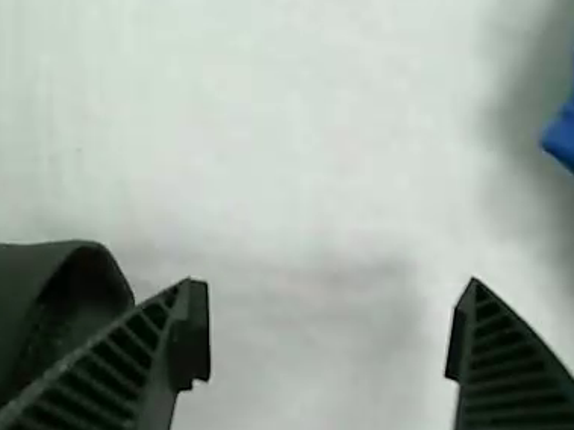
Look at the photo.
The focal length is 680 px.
lens-to-point (539,420) distance (m) = 0.091
spatial distance point (309,302) to point (277,230) (m) = 0.016
depth of point (389,376) (m) = 0.141
point (420,32) camera range (m) = 0.145
point (277,230) z-depth (m) = 0.145
